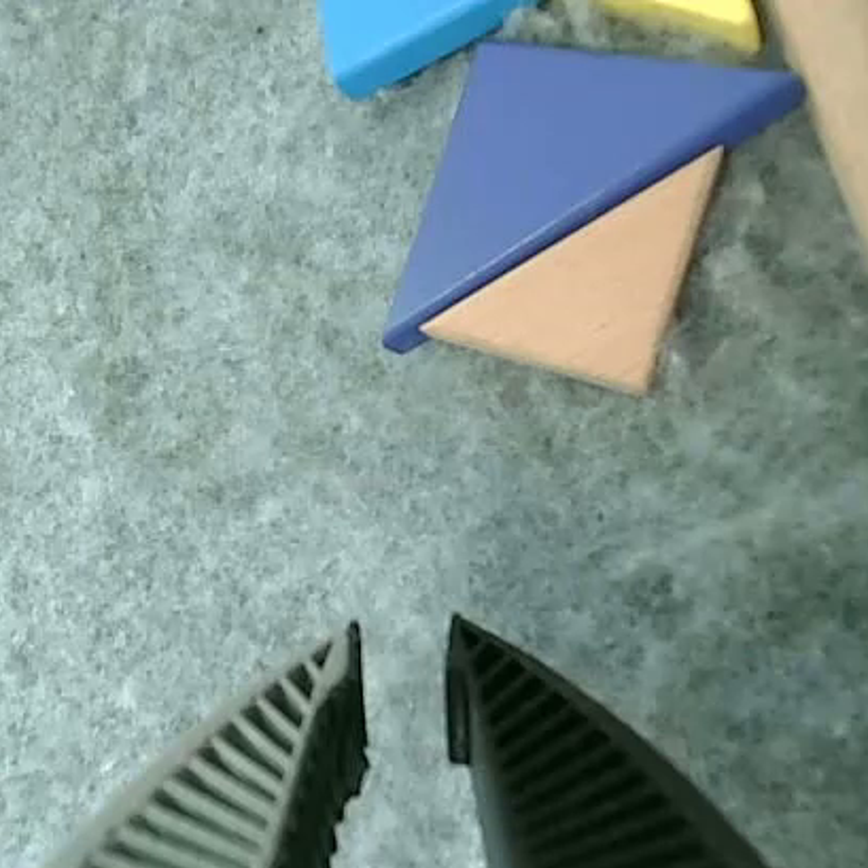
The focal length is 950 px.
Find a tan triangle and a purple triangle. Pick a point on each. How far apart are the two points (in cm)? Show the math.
Tan triangle: pixel (586, 308), depth ≈ 13.4 cm
Purple triangle: pixel (563, 132), depth ≈ 13.6 cm
Offset across the image ≈ 2.6 cm
Depth offset = 13.6 − 13.4 = 0.2 cm
Distance = √(offset across the image² + depth offset²) = √(2.6² + 0.2²) = 2.6 cm
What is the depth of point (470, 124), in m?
0.14
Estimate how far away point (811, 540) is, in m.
0.13
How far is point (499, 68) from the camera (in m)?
0.14
